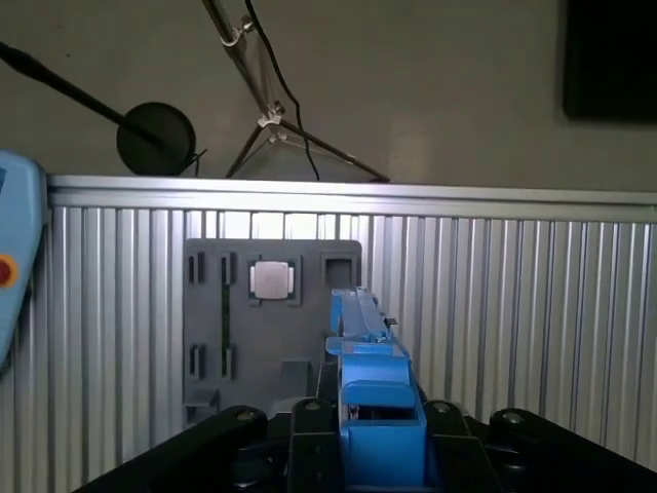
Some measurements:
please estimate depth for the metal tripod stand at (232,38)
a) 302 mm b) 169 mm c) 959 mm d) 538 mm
d) 538 mm
